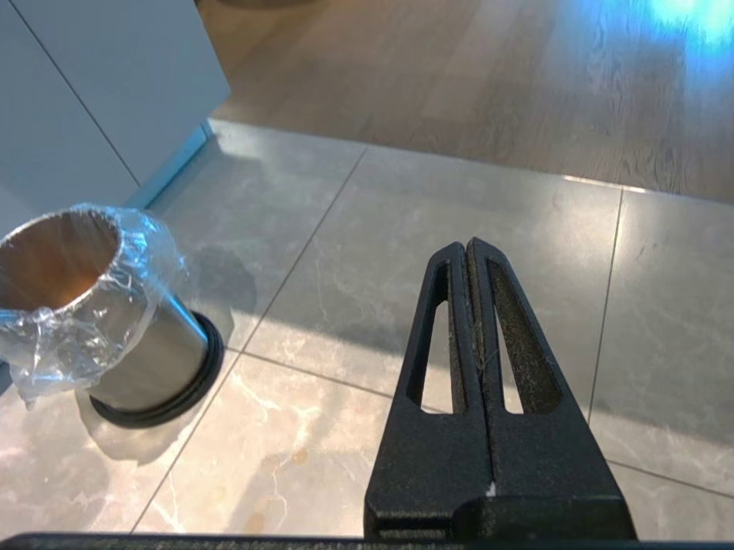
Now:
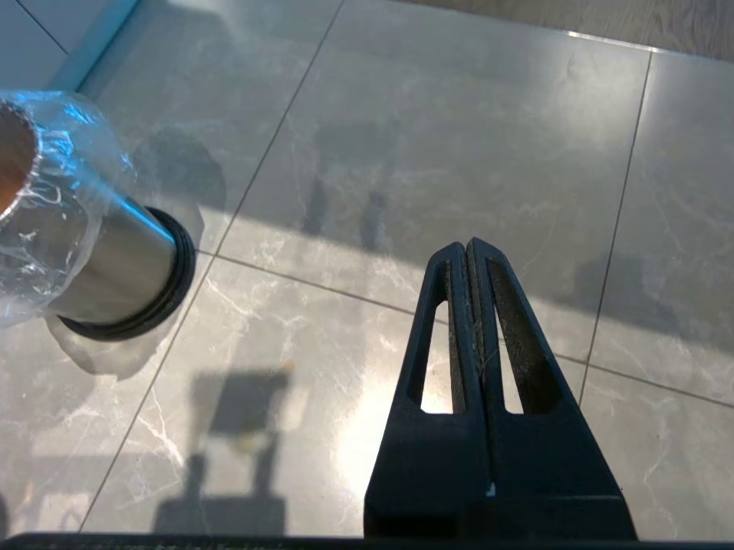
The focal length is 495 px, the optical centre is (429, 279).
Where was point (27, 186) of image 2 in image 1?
[107, 273]
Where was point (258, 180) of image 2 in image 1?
[286, 289]
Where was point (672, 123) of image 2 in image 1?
[644, 244]
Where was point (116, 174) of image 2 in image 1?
[173, 271]
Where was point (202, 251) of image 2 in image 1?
[230, 348]
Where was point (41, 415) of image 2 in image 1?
[59, 499]
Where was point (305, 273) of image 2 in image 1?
[322, 368]
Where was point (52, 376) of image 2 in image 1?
[76, 461]
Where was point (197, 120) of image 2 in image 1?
[237, 239]
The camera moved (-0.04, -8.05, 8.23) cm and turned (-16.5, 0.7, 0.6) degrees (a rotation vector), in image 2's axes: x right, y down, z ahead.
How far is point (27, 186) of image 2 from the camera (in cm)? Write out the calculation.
In image 1: (107, 273)
Lens distortion: too large to triangulate
Depth by eye ≈ 49.6 cm
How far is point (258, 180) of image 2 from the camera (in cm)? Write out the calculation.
In image 1: (286, 289)
Lens distortion: small
Without the rotation = (286, 289) rotated by (16.5, -0.7, -0.6) degrees = (273, 145)
Disparity in y = 145 − 180 = -35 px
Pixels from centre = 145 − 279 = -134 px
Depth = (focal length × move down − pixels from centre × move ahead) ÷ disparity = (495 × (-8.05) − (-134) × 8.23) ÷ (-35) = (-3984.75 − (-1102.82)) ÷ (-35) = -2881.93 ÷ (-35) = 82.3 cm
